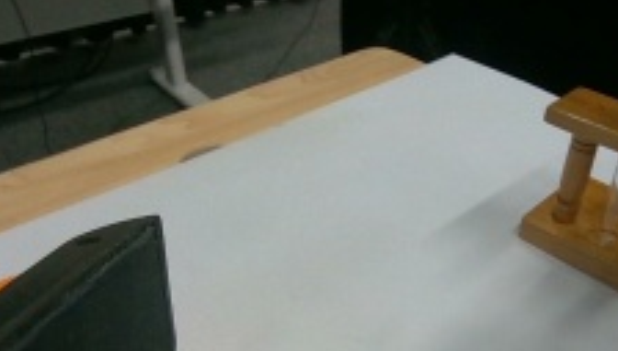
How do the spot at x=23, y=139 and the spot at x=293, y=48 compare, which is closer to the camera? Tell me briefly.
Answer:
The spot at x=23, y=139 is nearer the lens.
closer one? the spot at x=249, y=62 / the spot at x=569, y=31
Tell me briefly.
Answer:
the spot at x=569, y=31
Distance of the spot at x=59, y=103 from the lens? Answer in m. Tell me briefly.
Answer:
The spot at x=59, y=103 sits about 1.87 metres away.
